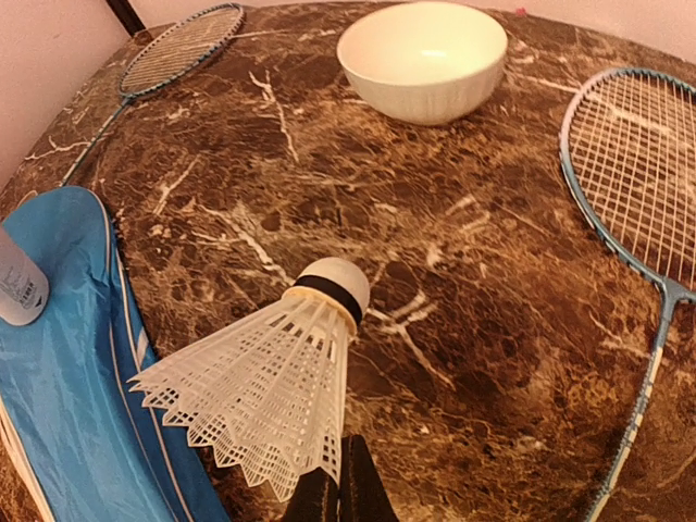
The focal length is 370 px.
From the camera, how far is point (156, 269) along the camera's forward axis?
0.271m

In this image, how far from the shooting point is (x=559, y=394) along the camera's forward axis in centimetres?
16.3

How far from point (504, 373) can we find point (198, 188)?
26.8 centimetres

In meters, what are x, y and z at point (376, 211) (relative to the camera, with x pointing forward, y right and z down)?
(0.242, 0.025, -0.033)

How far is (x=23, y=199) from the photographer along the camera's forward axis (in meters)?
0.417

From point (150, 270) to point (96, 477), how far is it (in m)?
0.166

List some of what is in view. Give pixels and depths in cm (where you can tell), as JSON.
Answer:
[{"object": "white shuttlecock", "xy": [272, 396]}, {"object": "cover", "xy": [65, 381], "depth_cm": 23.7}]

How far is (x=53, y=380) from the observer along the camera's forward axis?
0.792 feet

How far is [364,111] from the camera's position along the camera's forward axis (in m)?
0.290

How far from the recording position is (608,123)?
0.227 meters

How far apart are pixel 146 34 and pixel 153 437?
0.722 metres

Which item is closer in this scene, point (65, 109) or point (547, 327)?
point (547, 327)

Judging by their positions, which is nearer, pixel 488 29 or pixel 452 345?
pixel 452 345

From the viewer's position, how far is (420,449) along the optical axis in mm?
171

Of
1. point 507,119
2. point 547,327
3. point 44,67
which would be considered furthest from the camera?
point 44,67

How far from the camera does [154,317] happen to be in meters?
0.250

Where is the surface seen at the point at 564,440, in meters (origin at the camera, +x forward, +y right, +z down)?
(0.151, 0.116, 0.091)

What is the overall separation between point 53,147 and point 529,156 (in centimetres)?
64.3
